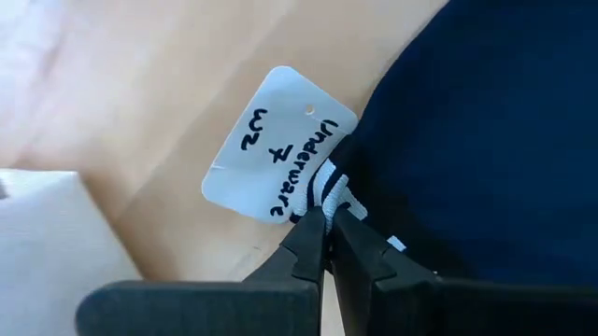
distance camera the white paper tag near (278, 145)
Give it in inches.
About 4 in.
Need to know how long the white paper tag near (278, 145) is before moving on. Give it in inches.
About 2 in.
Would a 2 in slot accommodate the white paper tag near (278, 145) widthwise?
Yep.
